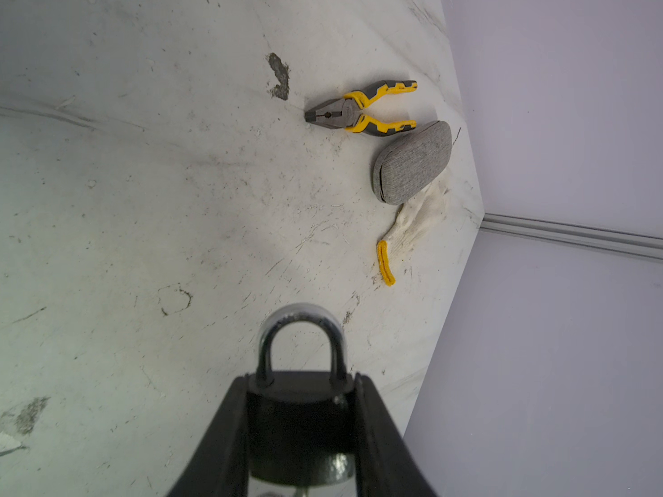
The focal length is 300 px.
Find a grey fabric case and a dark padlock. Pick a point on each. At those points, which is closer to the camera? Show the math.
Grey fabric case: at (411, 161), depth ~ 33.2 cm
Dark padlock: at (300, 413), depth ~ 8.3 cm
Compare the depths: 8.3 < 33.2
Answer: dark padlock
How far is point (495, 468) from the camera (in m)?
0.524
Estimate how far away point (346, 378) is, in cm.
9.1
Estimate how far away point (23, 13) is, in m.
0.132
